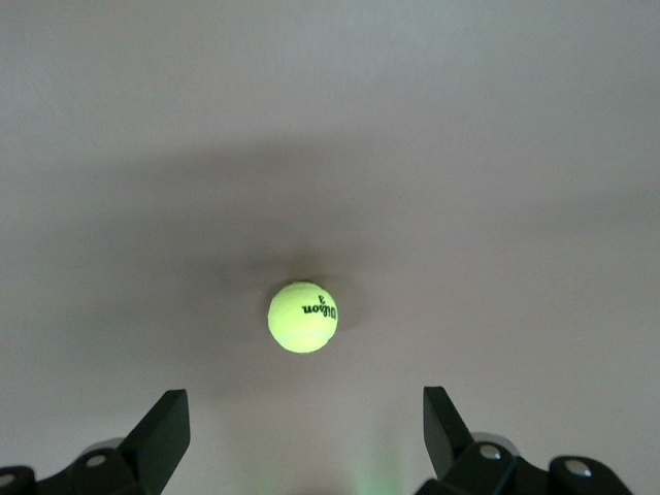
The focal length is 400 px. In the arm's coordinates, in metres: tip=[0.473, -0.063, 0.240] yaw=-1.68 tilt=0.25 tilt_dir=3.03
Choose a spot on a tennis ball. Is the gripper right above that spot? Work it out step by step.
Tennis ball: at (303, 317)
Where the gripper would land: (318, 224)
Offset right in the picture ≈ -0.014 m
Offset up in the picture ≈ -0.068 m
Picture right, in the arm's axes = (cos(yaw), sin(yaw)) = (cos(-1.68), sin(-1.68)) = (-0.109, -0.994)
Picture up, in the arm's axes = (-sin(yaw), cos(yaw)) = (0.994, -0.109)
Move = offset right × picture right + offset up × picture up = -0.014 × (-0.109, -0.994) + (-0.068) × (0.994, -0.109) = (-0.066, 0.021) m
Target = tip + move = (0.473, -0.063) + (-0.066, 0.021) = (0.407, -0.042) m
Distance to move = √((-0.066)² + 0.021²) = 0.069 m
Lined up (within 0.02 m)? 0.069 ≥ 0.02, so no
